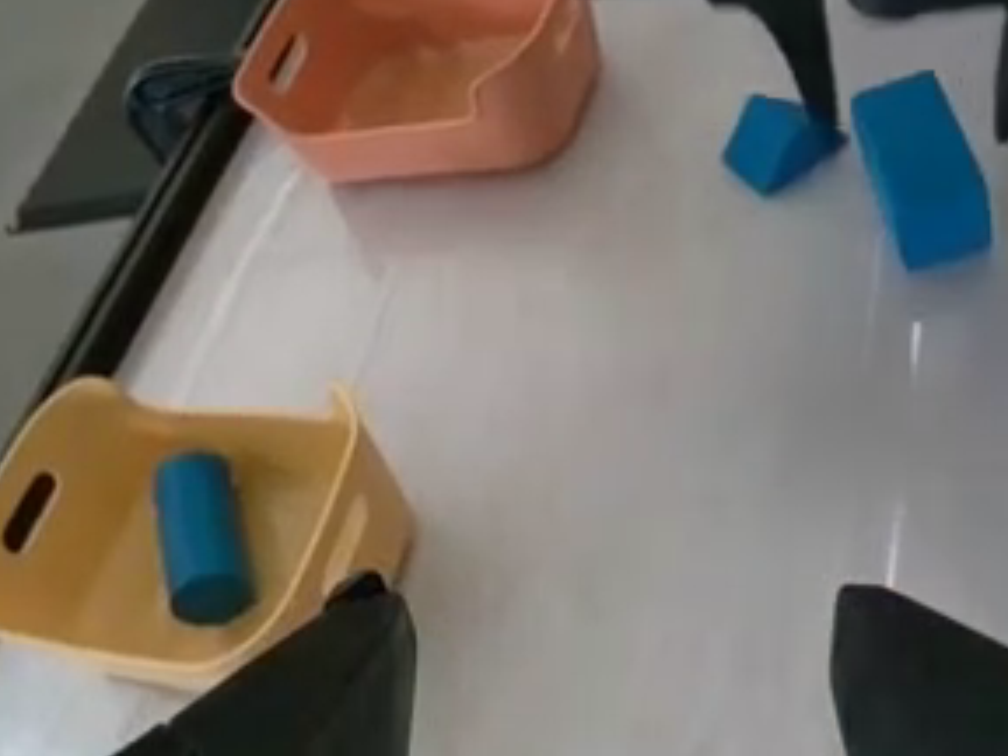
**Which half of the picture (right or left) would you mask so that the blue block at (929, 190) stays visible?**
left

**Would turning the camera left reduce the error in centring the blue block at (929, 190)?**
no

